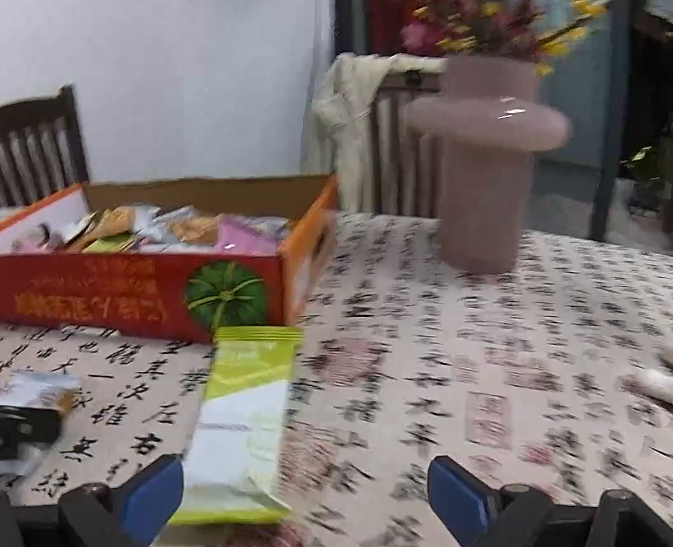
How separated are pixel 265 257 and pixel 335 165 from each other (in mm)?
912

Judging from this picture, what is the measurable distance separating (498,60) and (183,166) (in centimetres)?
160.3

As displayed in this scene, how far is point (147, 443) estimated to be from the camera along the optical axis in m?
0.22

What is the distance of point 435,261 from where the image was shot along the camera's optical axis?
1.437 ft

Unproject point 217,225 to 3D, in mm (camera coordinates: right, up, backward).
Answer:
(-98, 41, -384)

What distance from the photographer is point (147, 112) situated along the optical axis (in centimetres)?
147.5

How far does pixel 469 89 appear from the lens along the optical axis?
1.216 feet

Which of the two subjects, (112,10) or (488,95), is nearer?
(488,95)

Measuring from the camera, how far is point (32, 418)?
0.18 meters

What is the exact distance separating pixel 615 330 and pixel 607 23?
1839 mm

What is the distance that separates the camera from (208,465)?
0.591ft

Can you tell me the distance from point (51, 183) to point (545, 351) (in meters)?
1.16

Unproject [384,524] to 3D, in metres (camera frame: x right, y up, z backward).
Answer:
(0.022, -0.104, -0.178)

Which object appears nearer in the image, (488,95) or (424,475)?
(424,475)

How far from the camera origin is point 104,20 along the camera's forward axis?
46.16 inches

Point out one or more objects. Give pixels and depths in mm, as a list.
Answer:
- green pack [242,420]: 205 mm
- pink vase [483,166]: 385 mm

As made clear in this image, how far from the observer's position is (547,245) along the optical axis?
50.0cm

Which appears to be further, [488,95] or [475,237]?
[475,237]
